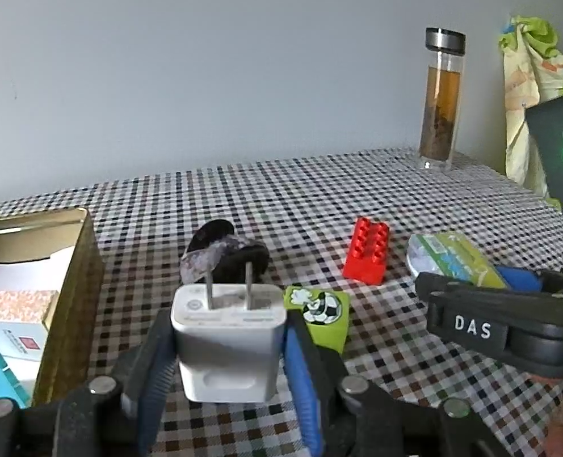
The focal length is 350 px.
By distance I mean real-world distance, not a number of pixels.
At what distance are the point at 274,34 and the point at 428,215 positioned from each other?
0.280m

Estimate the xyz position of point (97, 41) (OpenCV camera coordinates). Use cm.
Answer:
(-20.7, -22.4, 32.4)

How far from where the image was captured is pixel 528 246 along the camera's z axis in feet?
1.036

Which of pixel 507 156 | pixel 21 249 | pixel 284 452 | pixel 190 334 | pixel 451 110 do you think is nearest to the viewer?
pixel 190 334

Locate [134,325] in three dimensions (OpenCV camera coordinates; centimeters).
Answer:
(-9.3, 6.4, 20.4)

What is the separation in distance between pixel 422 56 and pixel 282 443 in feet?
1.799

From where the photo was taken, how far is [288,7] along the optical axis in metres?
0.370

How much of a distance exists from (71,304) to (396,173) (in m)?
0.422

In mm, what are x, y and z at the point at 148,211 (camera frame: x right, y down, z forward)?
(-135, -17, 337)

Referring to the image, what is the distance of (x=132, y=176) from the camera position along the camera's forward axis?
1.376 feet

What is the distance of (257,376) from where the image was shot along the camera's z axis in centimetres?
11.6

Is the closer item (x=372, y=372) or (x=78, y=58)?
(x=372, y=372)

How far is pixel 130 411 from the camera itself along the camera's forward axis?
0.065 metres

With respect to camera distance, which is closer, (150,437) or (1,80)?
(150,437)

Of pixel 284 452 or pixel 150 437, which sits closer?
pixel 150 437

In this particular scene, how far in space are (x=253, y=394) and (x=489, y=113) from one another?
695 mm

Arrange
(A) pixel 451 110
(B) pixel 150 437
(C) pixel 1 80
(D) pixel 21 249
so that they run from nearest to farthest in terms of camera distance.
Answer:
1. (B) pixel 150 437
2. (D) pixel 21 249
3. (C) pixel 1 80
4. (A) pixel 451 110

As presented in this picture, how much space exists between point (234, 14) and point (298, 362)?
0.397m

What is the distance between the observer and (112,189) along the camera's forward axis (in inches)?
15.04

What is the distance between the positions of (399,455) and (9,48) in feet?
1.594

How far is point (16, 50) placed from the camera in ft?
0.933

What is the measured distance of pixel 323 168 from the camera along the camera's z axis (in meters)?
0.459

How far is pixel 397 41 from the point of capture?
0.449 metres
